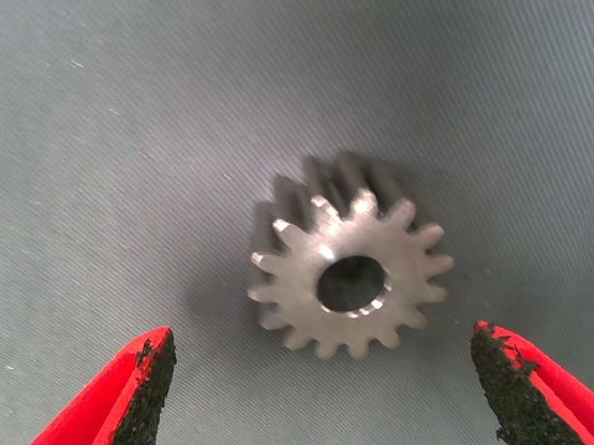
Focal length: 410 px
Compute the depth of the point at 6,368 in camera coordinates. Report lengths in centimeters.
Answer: 12.1 centimeters
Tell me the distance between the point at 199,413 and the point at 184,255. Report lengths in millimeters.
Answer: 63 millimeters
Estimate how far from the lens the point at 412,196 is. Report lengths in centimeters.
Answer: 10.6 centimeters
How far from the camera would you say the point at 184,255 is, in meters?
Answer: 0.108 meters
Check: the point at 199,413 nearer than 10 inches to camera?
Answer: Yes
